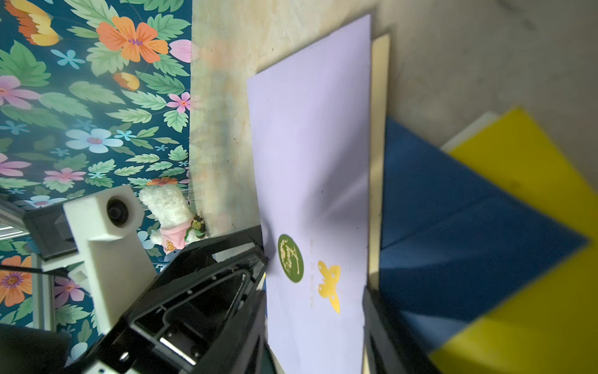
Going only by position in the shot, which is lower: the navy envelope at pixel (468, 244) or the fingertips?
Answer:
the fingertips
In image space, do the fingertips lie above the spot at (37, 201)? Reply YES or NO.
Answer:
NO
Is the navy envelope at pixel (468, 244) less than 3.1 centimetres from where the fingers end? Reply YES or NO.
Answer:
NO
